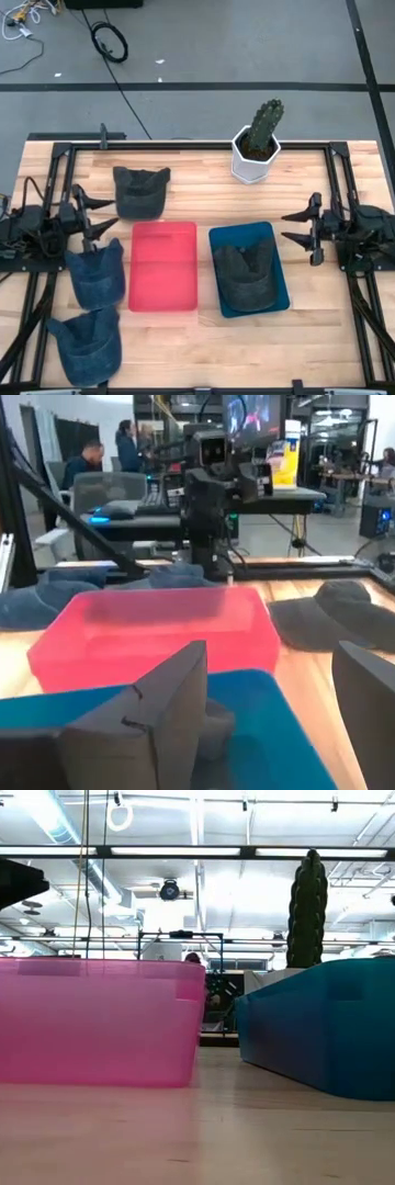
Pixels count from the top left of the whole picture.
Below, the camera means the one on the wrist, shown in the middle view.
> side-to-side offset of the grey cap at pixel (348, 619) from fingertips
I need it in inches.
right 5.6 in
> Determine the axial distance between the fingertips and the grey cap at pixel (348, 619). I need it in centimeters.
~36.0 cm
